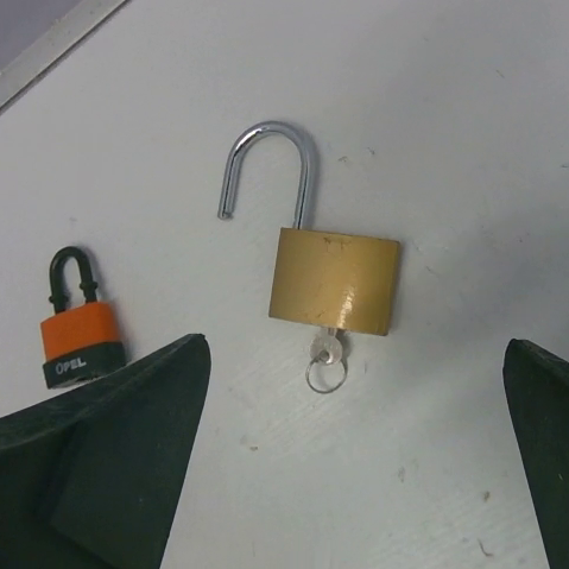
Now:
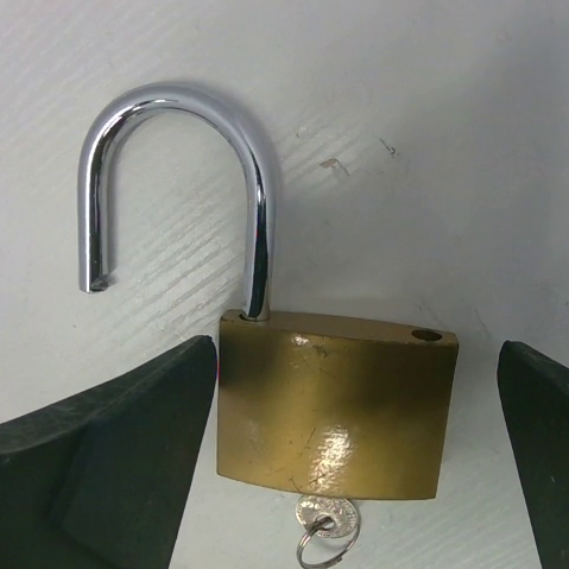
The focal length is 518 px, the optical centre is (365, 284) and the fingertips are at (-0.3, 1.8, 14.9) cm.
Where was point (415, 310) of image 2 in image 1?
[383, 233]
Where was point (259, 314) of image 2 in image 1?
[299, 226]
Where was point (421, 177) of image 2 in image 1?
[387, 165]
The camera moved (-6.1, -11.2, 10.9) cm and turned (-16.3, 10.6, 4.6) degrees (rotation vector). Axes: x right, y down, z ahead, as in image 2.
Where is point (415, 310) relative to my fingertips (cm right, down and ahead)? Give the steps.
Same point in image 1: (383, 233)
Lens distortion: small
With the camera's turn undone = (383, 233) rotated by (16.3, -10.6, -4.6) degrees = (273, 76)
Parallax in y = 76 - 310 = -234 px
Pixels from centre = 76 - 284 = -208 px
Depth = (focal length * move down - pixels from centre * move ahead) / parallax = (518 * (-11.2) - (-208) * 10.9) / (-234) = (-5801.6 - (-2267.2)) / (-234) = -3534.4 / (-234) = 15.1 cm
Right of the camera = (x - centre x) * depth / focal length = (415 - 365) * 15.1 / 518 = 1.5 cm
Down from the camera = (y - centre y) * depth / focal length = (310 - 284) * 15.1 / 518 = 0.8 cm
From the fingertips = (right, down, depth) - fingertips = (1.5, 0.8, 15.1) - (-0.3, 1.8, 14.9) = (1.8, -1.0, 0.2) cm
Would closing now pinch that exact spot? maybe
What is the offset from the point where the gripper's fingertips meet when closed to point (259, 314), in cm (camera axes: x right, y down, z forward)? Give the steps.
Same point in image 1: (299, 226)
Lens distortion: small
With the camera's turn undone = (299, 226) rotated by (16.3, -10.6, -4.6) degrees = (177, 71)
Parallax in y = 71 - 314 = -243 px
Pixels from centre = 71 - 284 = -213 px
Depth = (focal length * move down - pixels from centre * move ahead) / parallax = (518 * (-11.2) - (-213) * 10.9) / (-243) = (-5801.6 - (-2321.7)) / (-243) = -3479.9 / (-243) = 14.3 cm
Right of the camera = (x - centre x) * depth / focal length = (259 - 365) * 14.3 / 518 = -2.9 cm
Down from the camera = (y - centre y) * depth / focal length = (314 - 284) * 14.3 / 518 = 0.8 cm
From the fingertips = (right, down, depth) - fingertips = (-2.9, 0.8, 14.3) - (-0.3, 1.8, 14.9) = (-2.6, -1.0, -0.6) cm
Would closing now pinch that exact spot? maybe
